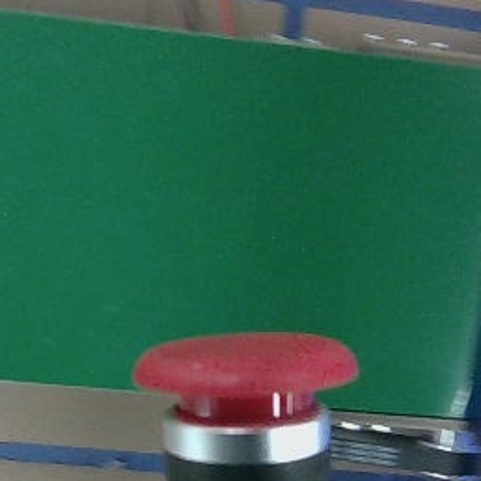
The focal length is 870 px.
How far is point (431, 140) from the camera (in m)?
0.365
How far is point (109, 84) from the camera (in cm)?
35.2
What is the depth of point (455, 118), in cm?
36.5
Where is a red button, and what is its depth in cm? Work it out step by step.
Location: (250, 377)
Opposite edges: (135, 378), (351, 378)
Size in pixels = 351 - 135 = 216 px
Actual size ≈ 4.1 cm
Distance = focal length · actual size / size in pixels = 870 · 4.1 / 216 = 16.5 cm
